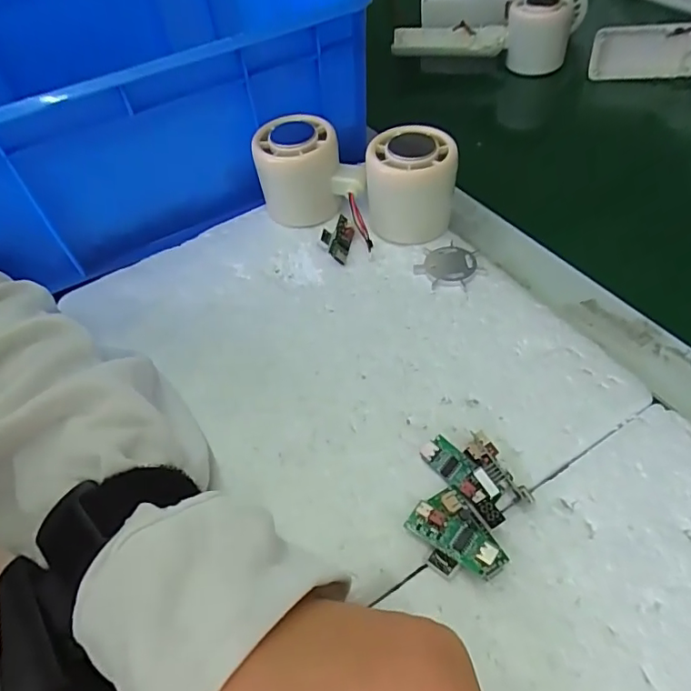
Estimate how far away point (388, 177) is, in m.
0.320
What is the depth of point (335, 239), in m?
0.341
